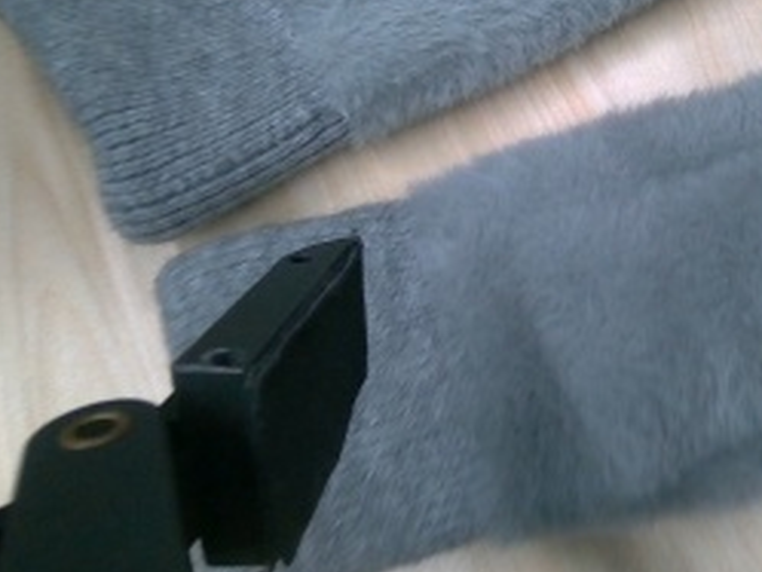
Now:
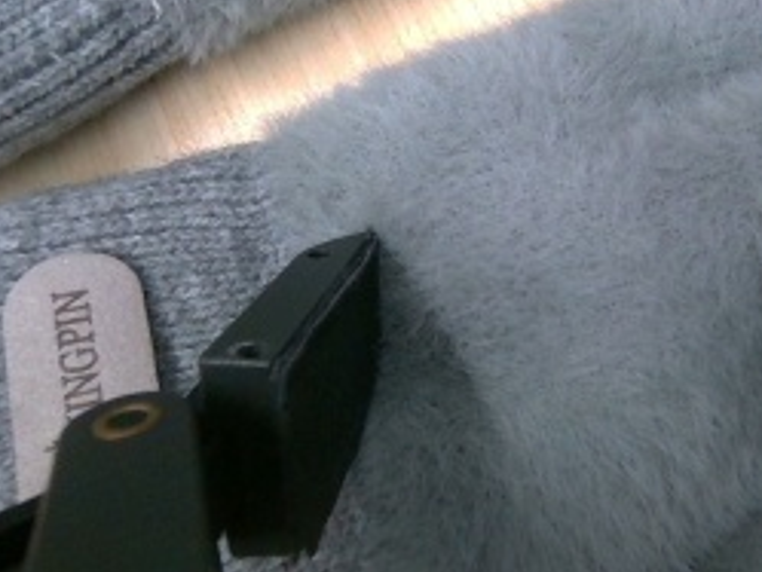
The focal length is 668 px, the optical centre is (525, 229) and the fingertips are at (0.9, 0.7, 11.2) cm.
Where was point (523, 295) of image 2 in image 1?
[577, 286]
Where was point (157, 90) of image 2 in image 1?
[321, 166]
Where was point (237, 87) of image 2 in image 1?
[376, 165]
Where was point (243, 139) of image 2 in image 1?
[391, 196]
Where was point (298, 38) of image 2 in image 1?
[420, 134]
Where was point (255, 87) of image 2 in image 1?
[389, 166]
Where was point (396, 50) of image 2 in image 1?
[486, 145]
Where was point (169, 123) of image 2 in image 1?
[328, 188]
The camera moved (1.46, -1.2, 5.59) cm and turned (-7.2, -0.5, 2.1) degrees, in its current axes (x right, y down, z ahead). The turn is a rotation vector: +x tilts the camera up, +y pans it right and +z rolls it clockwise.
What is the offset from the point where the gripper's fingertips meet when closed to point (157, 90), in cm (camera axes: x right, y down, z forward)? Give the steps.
In image 1: (321, 166)
Lens distortion: small
Corrected for the turn = (321, 166) rotated by (7.2, 0.5, -2.1) degrees = (320, 88)
Disparity in x = 320 − 157 = 163 px
Pixels from centre = 320 − 525 = -205 px
Depth = (focal length × move right − pixels from centre × move ahead) / disparity = (668 × 1.46 − (-205) × 5.59) / 163 = (975.28 − (-1145.95)) / 163 = 2121.23 / 163 = 13.0 cm
Right of the camera = (x − centre x) × depth / focal length = (157 − 525) × 13.0 / 668 = -7.2 cm
Down from the camera = (y − centre y) × depth / focal length = (90 − 229) × 13.0 / 668 = -2.7 cm
Offset = (right, down, depth) − fingertips = (-7.2, -2.7, 13.0) − (0.9, 0.7, 11.2) = (-8.1, -3.4, 1.8) cm
If I closed now, would that point be between the fingertips? no
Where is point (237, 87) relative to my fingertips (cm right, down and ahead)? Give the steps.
In image 1: (376, 165)
Lens distortion: small
Corrected for the turn = (376, 165) rotated by (7.2, 0.5, -2.1) degrees = (375, 85)
Disparity in x = 375 − 237 = 138 px
Pixels from centre = 375 − 525 = -150 px
Depth = (focal length × move right − pixels from centre × move ahead) / disparity = (668 × 1.46 − (-150) × 5.59) / 138 = (975.28 − (-838.5)) / 138 = 1813.78 / 138 = 13.1 cm
Right of the camera = (x − centre x) × depth / focal length = (237 − 525) × 13.1 / 668 = -5.6 cm
Down from the camera = (y − centre y) × depth / focal length = (87 − 229) × 13.1 / 668 = -2.8 cm
Offset = (right, down, depth) − fingertips = (-5.6, -2.8, 13.1) − (0.9, 0.7, 11.2) = (-6.5, -3.5, 1.9) cm
If I closed now, would that point be between the fingertips? no
